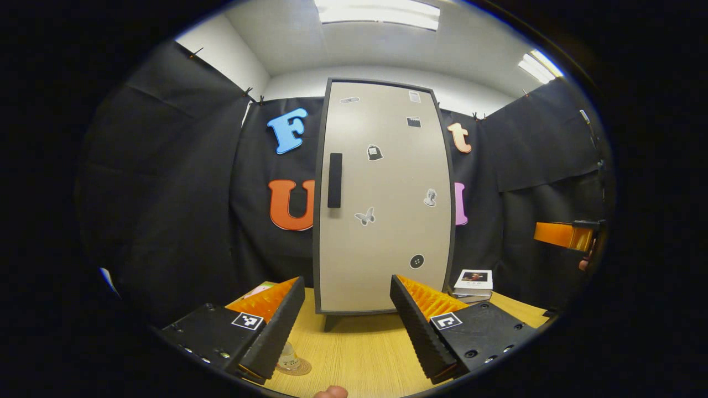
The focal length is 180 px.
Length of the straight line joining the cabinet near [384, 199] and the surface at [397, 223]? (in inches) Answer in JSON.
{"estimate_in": 3.1}
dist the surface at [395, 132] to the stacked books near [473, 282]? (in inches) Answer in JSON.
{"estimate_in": 27.0}
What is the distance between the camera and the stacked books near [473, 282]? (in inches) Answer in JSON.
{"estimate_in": 20.0}
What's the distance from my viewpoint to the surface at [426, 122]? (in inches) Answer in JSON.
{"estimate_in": 18.5}
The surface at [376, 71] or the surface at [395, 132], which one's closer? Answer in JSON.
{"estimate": "surface at [395, 132]"}
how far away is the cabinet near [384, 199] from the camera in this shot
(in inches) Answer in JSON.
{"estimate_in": 17.4}
